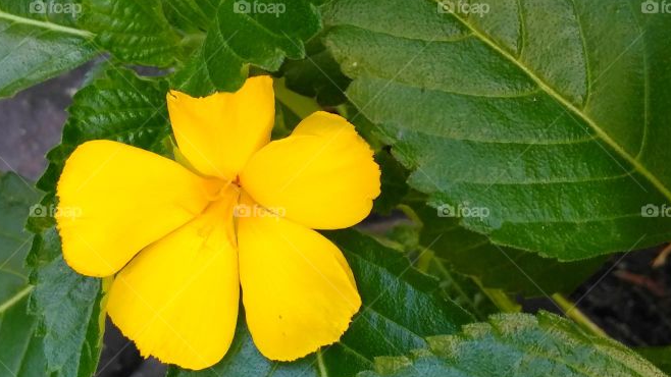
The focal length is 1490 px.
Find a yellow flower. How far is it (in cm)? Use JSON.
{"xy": [221, 226], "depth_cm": 25.6}
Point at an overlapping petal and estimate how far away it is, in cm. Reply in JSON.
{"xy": [183, 290], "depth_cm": 25.0}
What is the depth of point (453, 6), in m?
0.241
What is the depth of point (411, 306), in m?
0.258
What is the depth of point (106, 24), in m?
0.239
